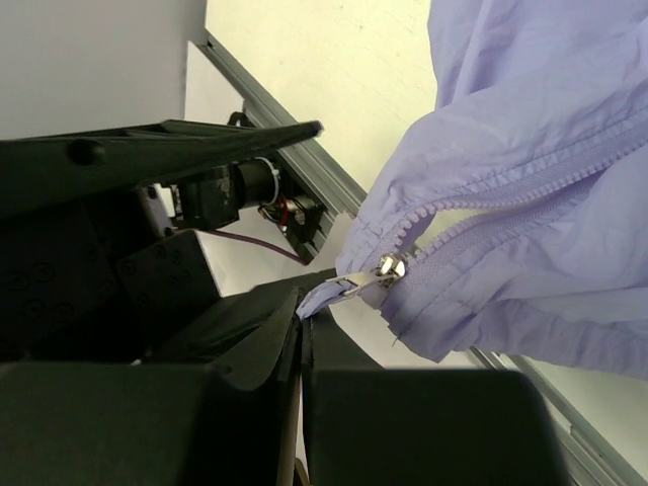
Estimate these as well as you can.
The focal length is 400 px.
**Question:** In this picture, how far from the camera is the spot at (34, 294), in centimeters? A rough figure will do.
**Answer:** Around 12 cm.

**Question:** What's the depth to the spot at (346, 159), in centimeters? A rough figure will do.
**Answer:** Around 43 cm.

**Question:** Report the depth difference of the spot at (7, 110) with respect to the spot at (569, 114). Give it in centimeters. A rough figure will do.
**Answer:** Around 39 cm.

**Question:** So how far away from us is the spot at (594, 73) in this picture, in centimeters? A rough figure will do.
**Answer:** Around 19 cm.

**Question:** Distance between the spot at (316, 87) and the spot at (569, 114) please
Give it in centimeters. A rough figure will do.
**Answer:** Around 31 cm.

**Question:** I want to know how far the spot at (316, 87) is from the camera. Give it in centimeters. A rough figure will do.
**Answer:** Around 44 cm.

